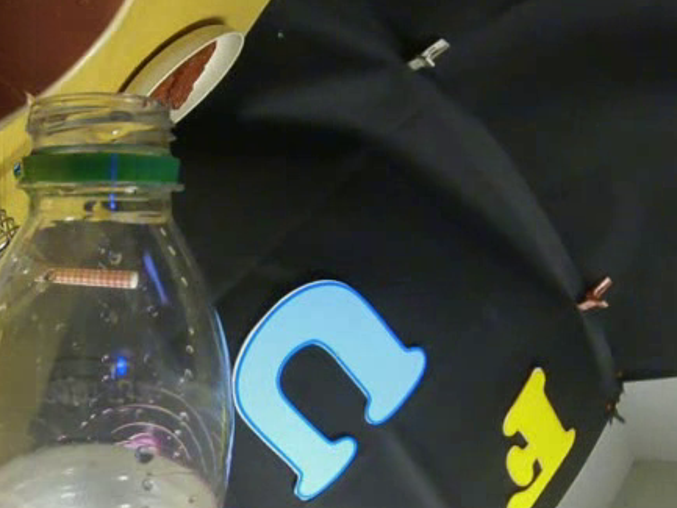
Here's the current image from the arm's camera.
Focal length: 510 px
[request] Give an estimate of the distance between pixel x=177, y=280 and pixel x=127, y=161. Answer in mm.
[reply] It's about 27 millimetres.
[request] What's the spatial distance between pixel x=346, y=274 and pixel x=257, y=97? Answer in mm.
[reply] I'd say 375 millimetres.
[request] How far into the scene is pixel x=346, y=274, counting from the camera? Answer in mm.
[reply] About 827 millimetres from the camera.
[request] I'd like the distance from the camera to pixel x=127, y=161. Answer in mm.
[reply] It's about 84 millimetres away.
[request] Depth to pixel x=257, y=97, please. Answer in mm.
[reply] 863 millimetres.
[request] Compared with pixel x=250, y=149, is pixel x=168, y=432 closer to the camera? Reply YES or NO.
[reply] YES.
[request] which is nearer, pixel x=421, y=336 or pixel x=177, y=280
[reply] Pixel x=177, y=280, it seems.
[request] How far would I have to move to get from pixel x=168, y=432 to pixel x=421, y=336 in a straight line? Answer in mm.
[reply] Roughly 827 millimetres.
